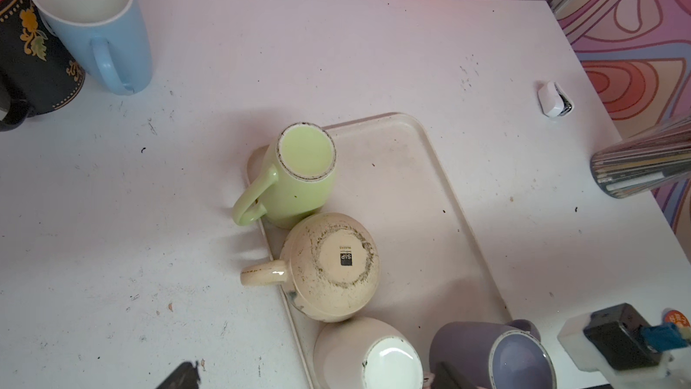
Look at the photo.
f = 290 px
Asked to hand over the right-hand one of the two as seen in the picture, which would you give, the pale mug seen at column 291, row 188 or the lavender mug seen at column 499, row 354?
The lavender mug
If this photo were printed on thin paper and viewed through the back against a light, would the lavender mug seen at column 499, row 354 appear to the right or left of the pale mug seen at column 291, row 188?
Left
If objects in the photo were listed from top to bottom, which of the lavender mug seen at column 499, row 354 or the pale mug seen at column 291, row 188 would come later?
The lavender mug
Nudging the red-lined black mug seen at column 8, row 68 sideways with fingers on its left side in the camera's view: away from the gripper or toward the gripper?
Toward the gripper
If this photo were placed immediately to the right of another photo, would the red-lined black mug seen at column 8, row 68 be closer to the join than to this photo's outer edge?
Yes
